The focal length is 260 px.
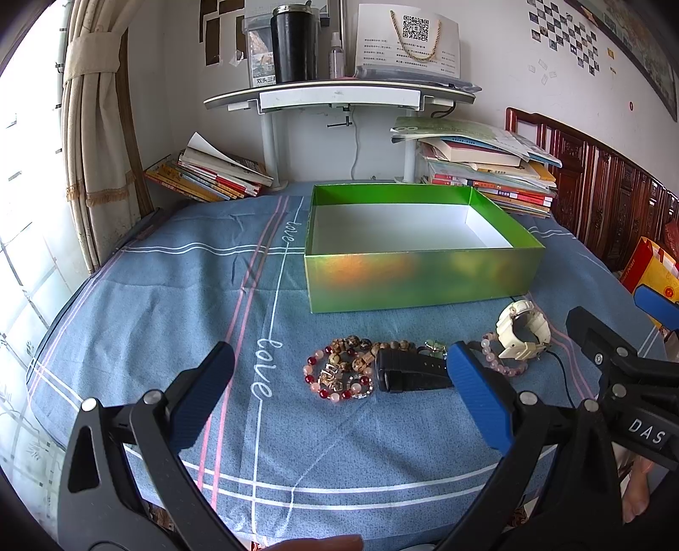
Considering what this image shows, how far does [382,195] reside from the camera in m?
0.41

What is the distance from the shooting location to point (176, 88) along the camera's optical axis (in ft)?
1.62

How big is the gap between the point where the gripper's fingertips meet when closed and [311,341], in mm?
126

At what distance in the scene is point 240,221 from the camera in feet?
1.55

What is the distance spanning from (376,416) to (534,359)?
175 millimetres

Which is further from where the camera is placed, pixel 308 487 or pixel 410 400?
pixel 410 400

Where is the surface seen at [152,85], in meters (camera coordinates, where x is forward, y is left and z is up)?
(0.426, 0.498, 0.490)

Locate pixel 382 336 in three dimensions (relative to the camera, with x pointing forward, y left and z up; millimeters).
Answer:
(251, -43, -67)

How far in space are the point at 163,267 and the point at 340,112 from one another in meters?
0.54

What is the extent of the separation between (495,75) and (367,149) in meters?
0.48

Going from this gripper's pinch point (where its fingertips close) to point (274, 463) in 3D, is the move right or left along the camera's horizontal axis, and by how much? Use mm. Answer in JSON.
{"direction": "left", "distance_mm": 47}

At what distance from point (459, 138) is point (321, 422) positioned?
1.607 ft

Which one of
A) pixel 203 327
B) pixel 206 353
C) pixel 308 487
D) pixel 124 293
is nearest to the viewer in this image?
pixel 308 487

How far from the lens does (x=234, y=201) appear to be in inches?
21.25

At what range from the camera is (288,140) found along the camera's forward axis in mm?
630

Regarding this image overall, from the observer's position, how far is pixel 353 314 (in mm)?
276

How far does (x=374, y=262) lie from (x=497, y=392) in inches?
7.02

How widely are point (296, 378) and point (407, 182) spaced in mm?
568

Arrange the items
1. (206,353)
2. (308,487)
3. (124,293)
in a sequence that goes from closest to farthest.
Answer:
(308,487) < (206,353) < (124,293)

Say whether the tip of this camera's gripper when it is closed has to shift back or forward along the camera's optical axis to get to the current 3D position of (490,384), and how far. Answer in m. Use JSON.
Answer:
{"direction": "back", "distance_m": 0.058}

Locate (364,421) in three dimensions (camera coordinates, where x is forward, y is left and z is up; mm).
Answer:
(179, -20, -120)

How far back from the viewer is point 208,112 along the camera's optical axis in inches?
21.83

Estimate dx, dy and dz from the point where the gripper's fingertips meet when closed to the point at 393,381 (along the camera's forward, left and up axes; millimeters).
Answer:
(55, -42, -52)

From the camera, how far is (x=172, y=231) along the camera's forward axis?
1.516ft

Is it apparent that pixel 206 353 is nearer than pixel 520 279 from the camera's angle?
Yes

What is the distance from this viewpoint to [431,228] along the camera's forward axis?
1.388 ft

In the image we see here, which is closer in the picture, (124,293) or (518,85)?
(124,293)
